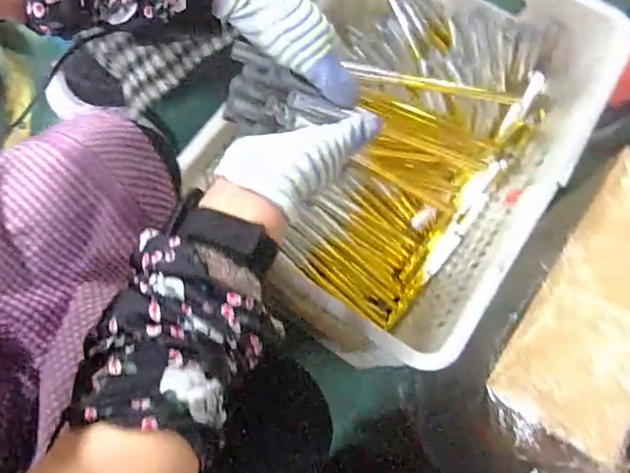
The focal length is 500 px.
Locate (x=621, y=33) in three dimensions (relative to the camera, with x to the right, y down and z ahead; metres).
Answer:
(0.378, -0.255, 0.660)

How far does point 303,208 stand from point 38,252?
385 millimetres

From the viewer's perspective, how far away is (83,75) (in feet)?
2.175

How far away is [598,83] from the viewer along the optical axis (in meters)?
0.669

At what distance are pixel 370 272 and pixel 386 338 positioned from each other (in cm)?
24.7

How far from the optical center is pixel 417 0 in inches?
30.65

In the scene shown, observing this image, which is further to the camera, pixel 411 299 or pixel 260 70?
pixel 411 299

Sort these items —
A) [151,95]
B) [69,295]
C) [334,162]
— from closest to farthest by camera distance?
[334,162] < [69,295] < [151,95]

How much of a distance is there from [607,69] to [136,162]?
0.596 metres

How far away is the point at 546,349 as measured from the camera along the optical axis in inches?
22.41

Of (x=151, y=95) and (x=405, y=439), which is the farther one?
(x=405, y=439)

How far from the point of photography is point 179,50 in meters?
0.514

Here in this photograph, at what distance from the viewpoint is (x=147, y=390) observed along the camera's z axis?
0.265 meters

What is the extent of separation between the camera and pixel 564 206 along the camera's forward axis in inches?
26.23

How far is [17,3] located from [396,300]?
2.065 ft

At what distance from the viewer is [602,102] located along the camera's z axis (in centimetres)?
65.6

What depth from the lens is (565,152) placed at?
0.639 meters

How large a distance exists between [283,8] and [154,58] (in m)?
0.224

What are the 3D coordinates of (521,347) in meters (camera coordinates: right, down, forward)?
(0.216, 0.116, 0.573)

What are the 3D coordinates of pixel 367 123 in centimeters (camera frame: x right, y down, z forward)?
(3.8, -8.6, 38.5)

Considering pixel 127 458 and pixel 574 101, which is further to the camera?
pixel 574 101

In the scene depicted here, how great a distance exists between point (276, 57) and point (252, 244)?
0.143 metres

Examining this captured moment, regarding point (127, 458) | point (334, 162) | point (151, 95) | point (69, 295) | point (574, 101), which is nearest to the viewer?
point (127, 458)
